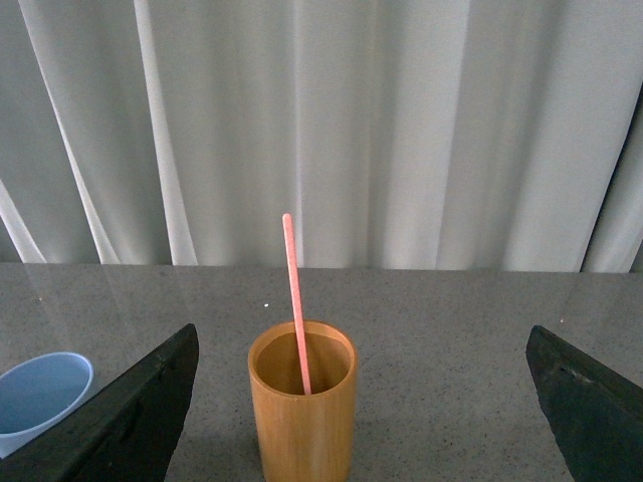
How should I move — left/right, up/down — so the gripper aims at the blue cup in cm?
Slide 25.0 cm to the left and 21.0 cm down.
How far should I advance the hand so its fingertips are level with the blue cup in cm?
About 15.9 cm, forward only.
